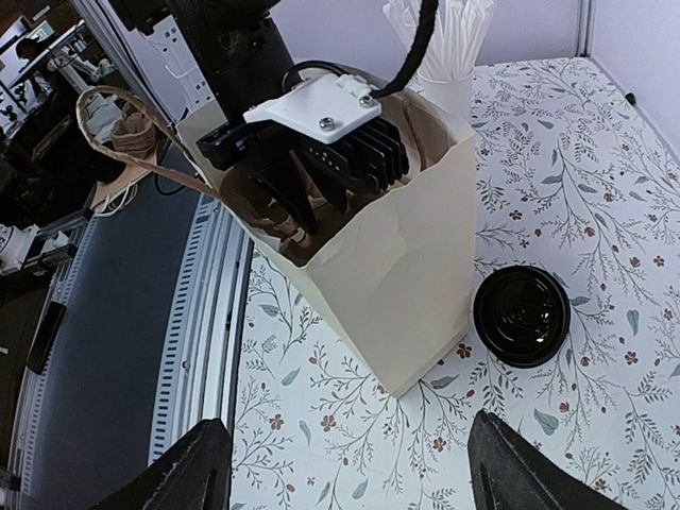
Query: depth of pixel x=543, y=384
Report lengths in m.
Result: Approx. 0.324 m
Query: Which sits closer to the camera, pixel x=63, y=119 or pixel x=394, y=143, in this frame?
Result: Pixel x=394, y=143
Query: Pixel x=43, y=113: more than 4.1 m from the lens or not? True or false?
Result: False
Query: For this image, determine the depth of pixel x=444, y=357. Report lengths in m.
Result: Approx. 0.375 m
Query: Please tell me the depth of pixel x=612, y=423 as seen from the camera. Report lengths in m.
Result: Approx. 0.274 m
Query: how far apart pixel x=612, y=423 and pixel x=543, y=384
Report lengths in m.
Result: Approx. 0.094 m
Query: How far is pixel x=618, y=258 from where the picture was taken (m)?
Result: Approx. 0.364 m
